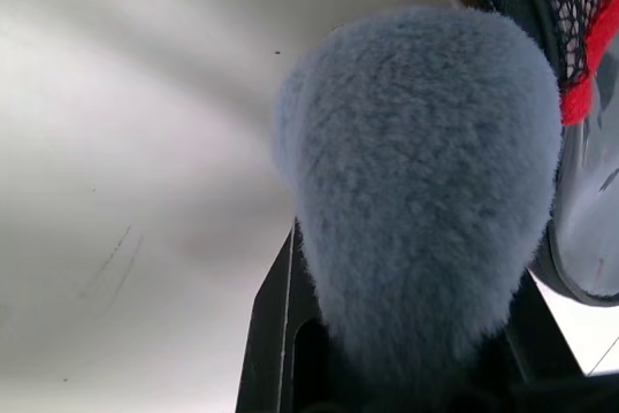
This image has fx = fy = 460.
Input: Could you tell me the width of the grey fuzzy cover?
Output: 3.6 centimetres
Input: If I'm looking through this camera, how far away is the grey fuzzy cover?
Output: 5.7 centimetres
